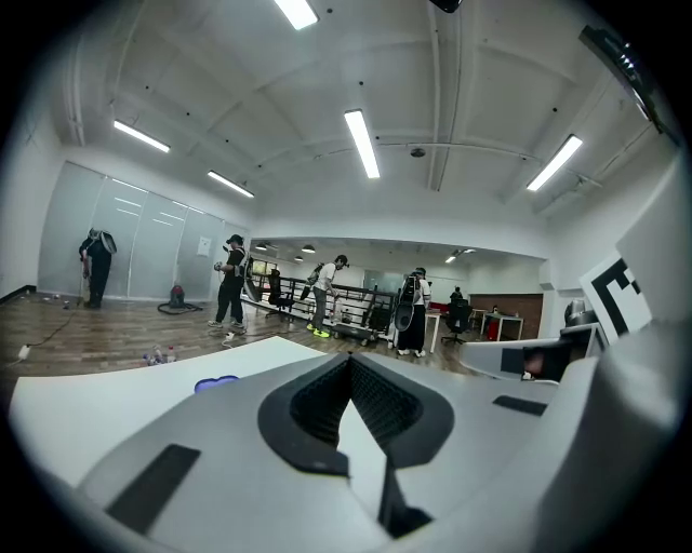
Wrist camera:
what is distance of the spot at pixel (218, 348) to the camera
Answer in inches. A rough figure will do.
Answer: approximately 63 inches
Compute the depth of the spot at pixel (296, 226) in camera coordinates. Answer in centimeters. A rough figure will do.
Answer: approximately 406 centimeters
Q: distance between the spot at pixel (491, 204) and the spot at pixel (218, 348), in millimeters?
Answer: approximately 5215 millimeters
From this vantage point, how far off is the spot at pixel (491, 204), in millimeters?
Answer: approximately 2546 millimeters
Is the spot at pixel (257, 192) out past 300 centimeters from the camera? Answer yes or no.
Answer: yes
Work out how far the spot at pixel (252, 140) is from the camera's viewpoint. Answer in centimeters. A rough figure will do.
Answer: approximately 249 centimeters
